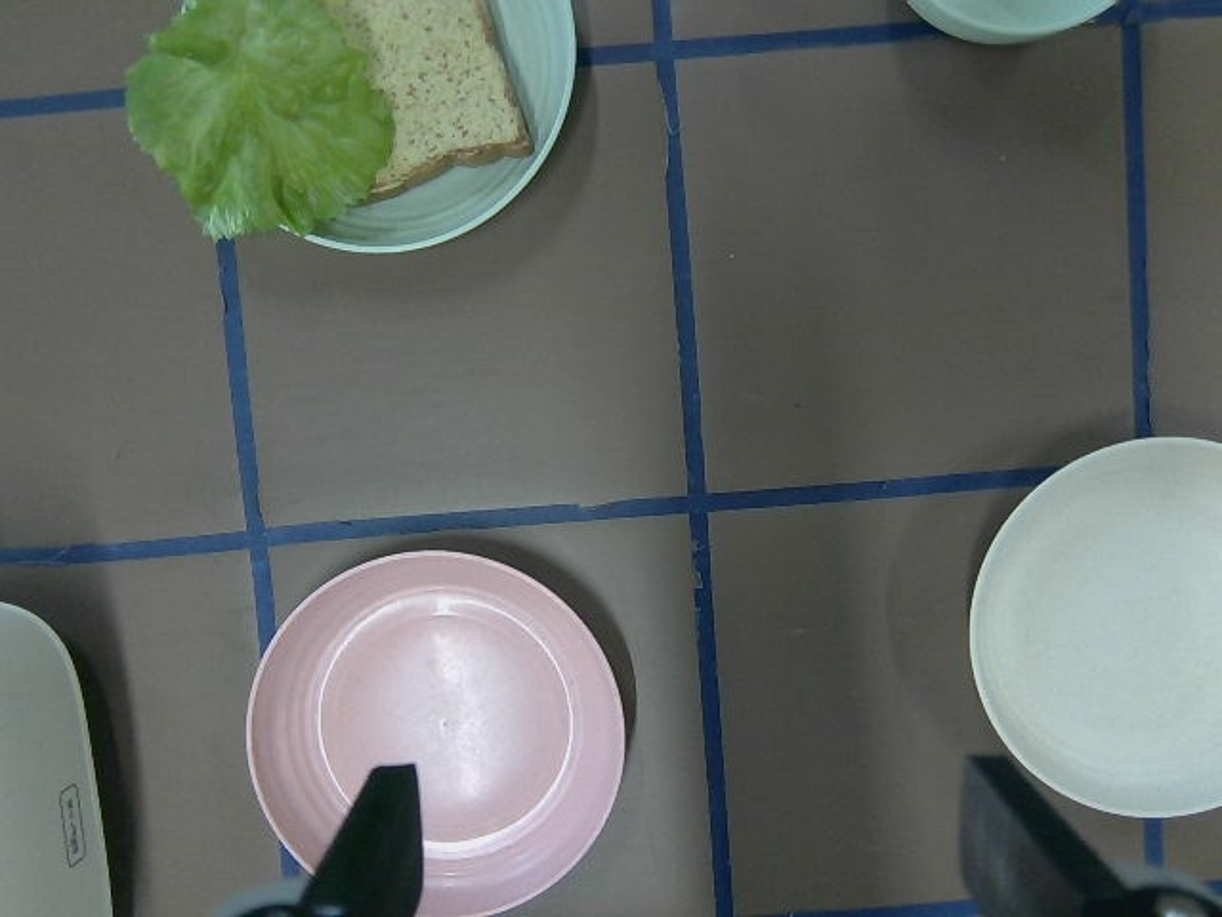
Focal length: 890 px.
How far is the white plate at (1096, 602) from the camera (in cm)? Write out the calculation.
Physical size ≈ 19.1 cm
Edges: (1095, 453), (1095, 807)
Size in the image = 807 - 453 = 354 px
Depth = focal length · physical size / size in the image = 890 · 19.1 / 354 = 48.0 cm
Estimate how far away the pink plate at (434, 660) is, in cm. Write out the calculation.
Physical size ≈ 20.2 cm
Edges: (264, 659), (612, 802)
Size in the image = √((612 - 264)² + (802 - 659)²) = 376 px
Depth = focal length · physical size / size in the image = 890 · 20.2 / 376 = 47.8 cm
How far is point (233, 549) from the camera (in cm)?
49.4
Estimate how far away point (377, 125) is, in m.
0.447
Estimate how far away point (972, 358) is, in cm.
48.0
